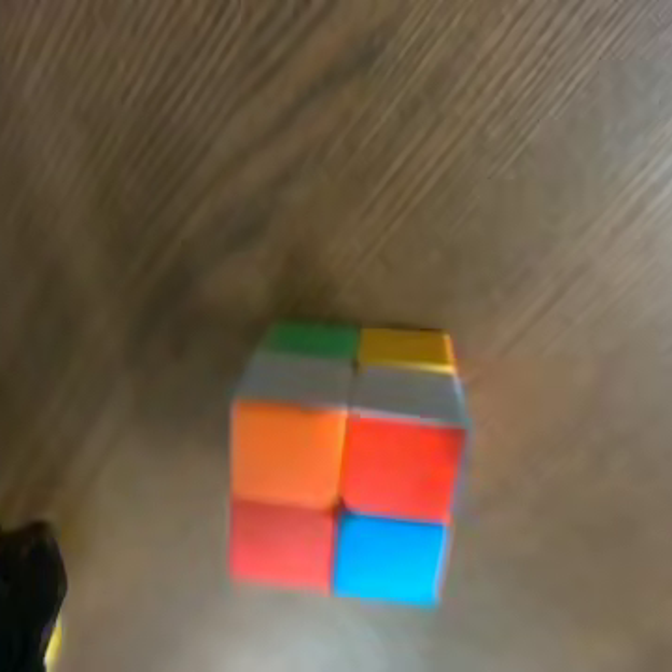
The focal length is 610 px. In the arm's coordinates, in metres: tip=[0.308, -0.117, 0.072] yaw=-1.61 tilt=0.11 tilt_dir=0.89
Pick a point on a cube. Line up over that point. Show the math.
Cube: at (350, 417)
Where the gripper would land: (368, 447)
Error right in the image ≈ -0.003 m
Error up in the image ≈ 0.007 m
Image right, in the arm's axes = (cos(yaw), sin(yaw)) = (cos(-1.61), sin(-1.61)) = (-0.039, -0.999)
Image up, in the arm's axes = (-sin(yaw), cos(yaw)) = (0.999, -0.039)
Move = error right × image right + error up × image up = -0.003 × (-0.039, -0.999) + 0.007 × (0.999, -0.039) = (0.007, 0.003) m
Target = tip + move = (0.308, -0.117) + (0.007, 0.003) = (0.315, -0.114) m
Distance to move = √(0.007² + 0.003²) = 0.008 m
Lined up before the move (within 0.02 m)? 0.008 < 0.02, so yes
